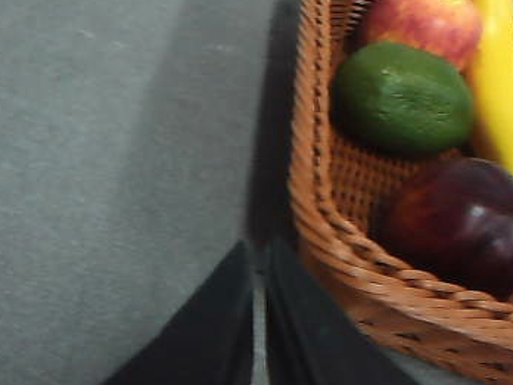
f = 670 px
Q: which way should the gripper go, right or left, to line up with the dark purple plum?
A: Right
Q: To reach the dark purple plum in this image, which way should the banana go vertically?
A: Down
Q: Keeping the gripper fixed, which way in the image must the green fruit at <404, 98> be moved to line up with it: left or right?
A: Left
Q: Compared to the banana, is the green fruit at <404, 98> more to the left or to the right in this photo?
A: Left
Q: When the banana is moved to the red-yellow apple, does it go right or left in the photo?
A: Left
